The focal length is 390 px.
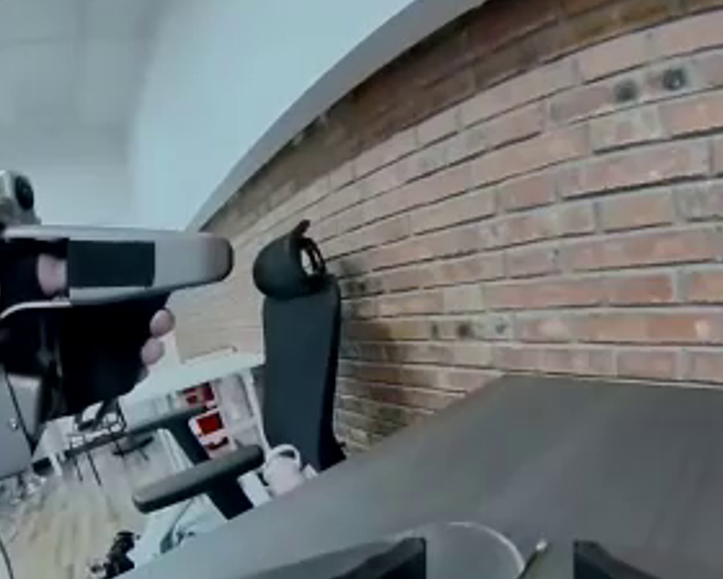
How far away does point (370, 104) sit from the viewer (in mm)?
921

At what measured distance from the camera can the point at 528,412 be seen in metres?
0.486

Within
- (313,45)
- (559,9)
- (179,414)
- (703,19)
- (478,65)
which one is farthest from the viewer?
(179,414)

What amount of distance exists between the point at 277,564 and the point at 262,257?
2.988 feet

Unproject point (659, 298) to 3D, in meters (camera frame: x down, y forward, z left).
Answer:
(0.001, 0.438, -0.409)

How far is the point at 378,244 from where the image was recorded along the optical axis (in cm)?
97.1

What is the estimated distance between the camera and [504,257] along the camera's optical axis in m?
0.664

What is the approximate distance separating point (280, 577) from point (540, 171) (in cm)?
63.7

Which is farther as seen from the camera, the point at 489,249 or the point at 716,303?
the point at 489,249

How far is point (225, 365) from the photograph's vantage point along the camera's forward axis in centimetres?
168.6

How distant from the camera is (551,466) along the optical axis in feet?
1.110

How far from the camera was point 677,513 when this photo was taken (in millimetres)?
204

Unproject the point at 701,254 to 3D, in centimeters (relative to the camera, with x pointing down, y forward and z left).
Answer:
(-6.3, 38.3, -43.2)

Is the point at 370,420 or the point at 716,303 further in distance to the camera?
the point at 370,420

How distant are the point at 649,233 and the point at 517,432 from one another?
13.30 inches

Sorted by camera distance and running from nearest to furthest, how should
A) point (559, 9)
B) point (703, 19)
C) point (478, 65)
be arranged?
point (703, 19), point (559, 9), point (478, 65)

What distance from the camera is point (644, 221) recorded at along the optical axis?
448mm

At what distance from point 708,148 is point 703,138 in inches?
0.62

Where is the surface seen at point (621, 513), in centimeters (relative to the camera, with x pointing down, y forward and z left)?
(18.3, 23.4, -20.0)

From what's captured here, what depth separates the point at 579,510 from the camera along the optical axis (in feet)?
0.849

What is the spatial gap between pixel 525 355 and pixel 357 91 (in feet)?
2.422

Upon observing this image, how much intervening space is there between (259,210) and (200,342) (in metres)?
1.699

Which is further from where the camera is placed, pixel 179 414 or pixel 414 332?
pixel 179 414
